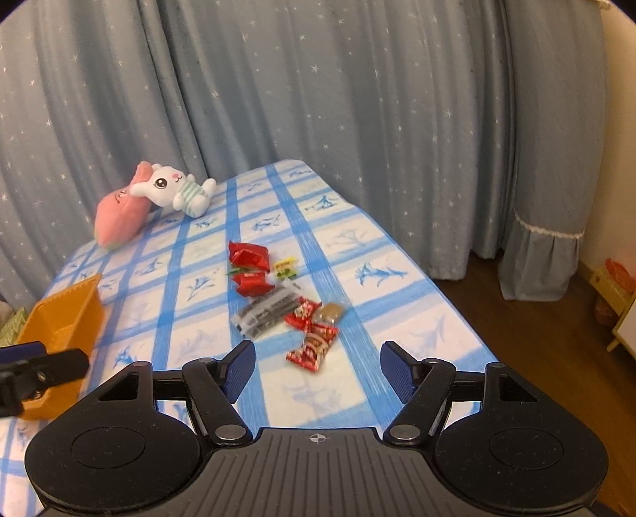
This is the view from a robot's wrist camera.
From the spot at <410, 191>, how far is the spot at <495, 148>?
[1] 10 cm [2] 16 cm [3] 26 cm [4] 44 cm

4

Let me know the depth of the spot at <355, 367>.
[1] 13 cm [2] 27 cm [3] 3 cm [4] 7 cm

2

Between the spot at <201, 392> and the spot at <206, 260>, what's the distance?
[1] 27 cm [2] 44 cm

2

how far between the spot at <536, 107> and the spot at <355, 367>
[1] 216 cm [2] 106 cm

2

